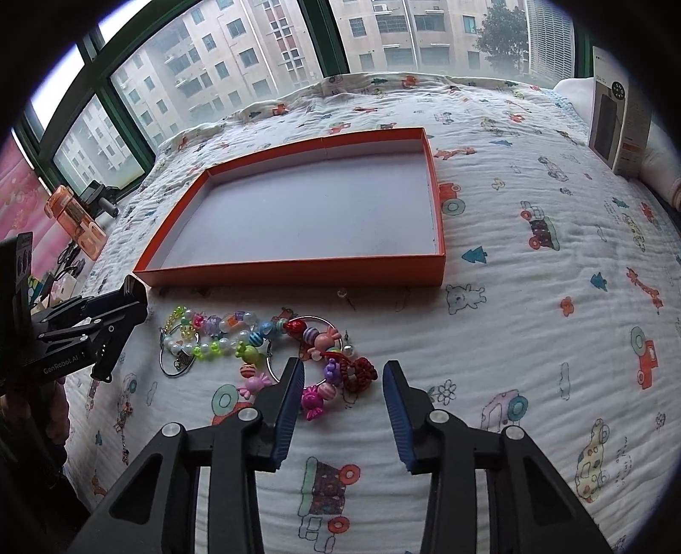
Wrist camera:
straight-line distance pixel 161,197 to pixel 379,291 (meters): 0.477
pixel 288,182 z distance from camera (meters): 0.270
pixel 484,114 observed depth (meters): 0.279
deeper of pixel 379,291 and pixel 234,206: pixel 234,206
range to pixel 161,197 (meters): 0.395
